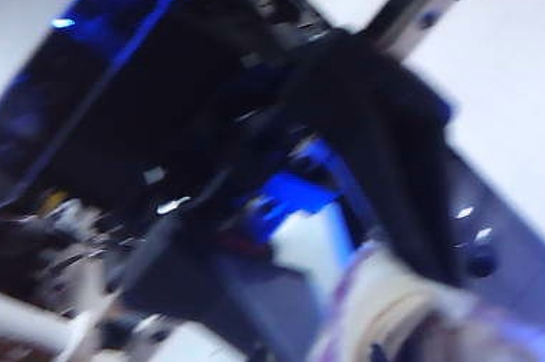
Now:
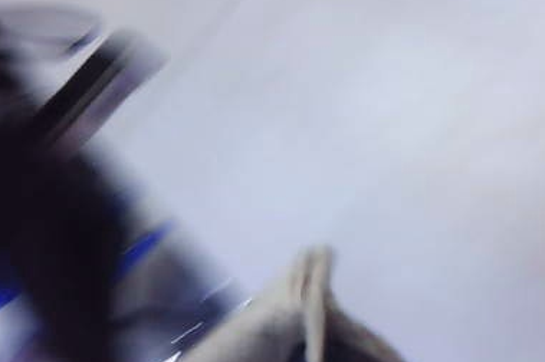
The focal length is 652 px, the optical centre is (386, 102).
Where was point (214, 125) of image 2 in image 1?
[486, 56]
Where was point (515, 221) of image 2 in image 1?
out of view
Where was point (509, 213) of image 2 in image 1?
out of view
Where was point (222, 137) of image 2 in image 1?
[494, 67]
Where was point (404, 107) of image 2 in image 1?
out of view
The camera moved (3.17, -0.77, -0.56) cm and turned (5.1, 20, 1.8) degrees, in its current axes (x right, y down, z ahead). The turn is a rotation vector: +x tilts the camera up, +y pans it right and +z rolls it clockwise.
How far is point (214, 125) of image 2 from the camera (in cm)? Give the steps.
Same point in image 1: (486, 56)
Lens distortion: small
Without the rotation = (486, 56) rotated by (-5.1, -20, -1.8) degrees = (255, 115)
Disparity in x = 255 - 214 = 41 px
Pixels from centre = 255 - 386 = -131 px
Depth = (focal length · move right - pixels from centre · move ahead) / disparity = (652 · 3.17 - (-131) · (-0.56)) / 41 = (2066.84 - 73.36) / 41 = 1993.48 / 41 = 48.6 cm
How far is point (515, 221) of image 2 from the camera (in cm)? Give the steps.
Same point in image 1: out of view, so can't triangulate
Depth by eye ≈ 29.8 cm
